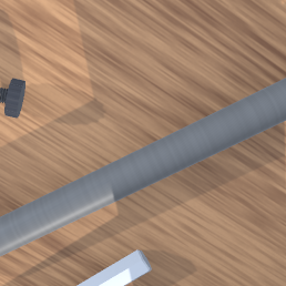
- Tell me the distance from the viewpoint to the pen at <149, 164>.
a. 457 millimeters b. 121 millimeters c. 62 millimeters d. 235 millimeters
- b.
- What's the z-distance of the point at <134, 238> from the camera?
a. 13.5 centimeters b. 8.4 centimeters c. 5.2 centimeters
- a.
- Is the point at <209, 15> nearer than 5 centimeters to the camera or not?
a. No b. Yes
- a.
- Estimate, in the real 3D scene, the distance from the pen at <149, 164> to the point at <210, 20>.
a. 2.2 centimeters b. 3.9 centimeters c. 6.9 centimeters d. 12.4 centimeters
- b.
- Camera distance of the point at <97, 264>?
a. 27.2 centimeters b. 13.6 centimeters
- b.
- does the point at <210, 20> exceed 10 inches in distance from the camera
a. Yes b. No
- b.
